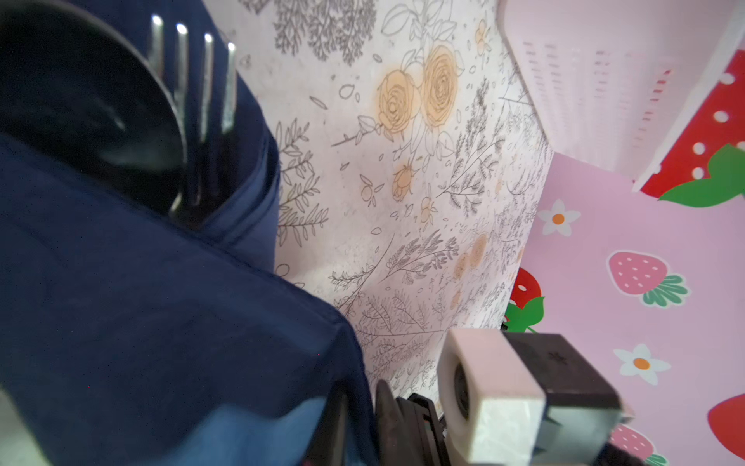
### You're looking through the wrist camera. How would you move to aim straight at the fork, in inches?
1.6 in left / 3.7 in up.

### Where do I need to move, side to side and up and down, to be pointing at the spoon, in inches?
2.3 in left / 3.4 in up.

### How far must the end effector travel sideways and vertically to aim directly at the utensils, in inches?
1.7 in left / 3.3 in up.

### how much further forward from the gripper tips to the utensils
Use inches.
Roughly 0.7 in.

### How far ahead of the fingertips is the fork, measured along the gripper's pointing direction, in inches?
Roughly 0.8 in.

